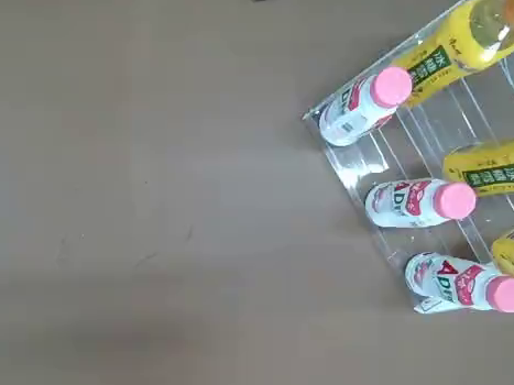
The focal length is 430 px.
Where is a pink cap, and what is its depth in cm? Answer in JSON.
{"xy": [392, 86], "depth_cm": 44.3}
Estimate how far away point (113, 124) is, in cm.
63.4
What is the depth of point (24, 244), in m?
0.647
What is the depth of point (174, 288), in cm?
65.9
